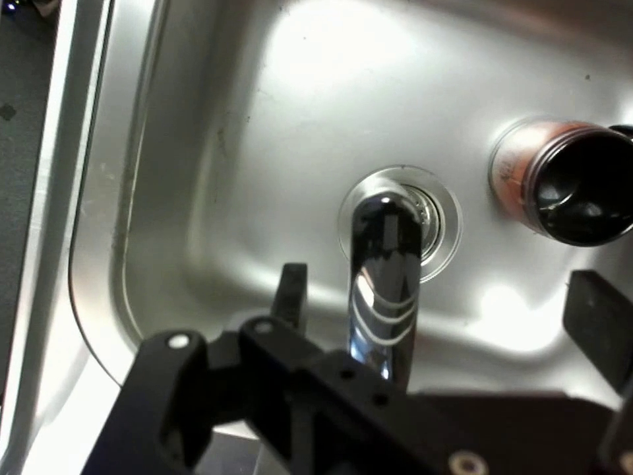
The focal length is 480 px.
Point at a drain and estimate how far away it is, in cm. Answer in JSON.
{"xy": [433, 198], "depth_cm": 45.9}
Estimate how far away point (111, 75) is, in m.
0.28
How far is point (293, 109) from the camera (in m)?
0.43
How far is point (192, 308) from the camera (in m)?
0.40
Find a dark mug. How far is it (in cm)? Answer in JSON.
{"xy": [571, 167], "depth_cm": 42.2}
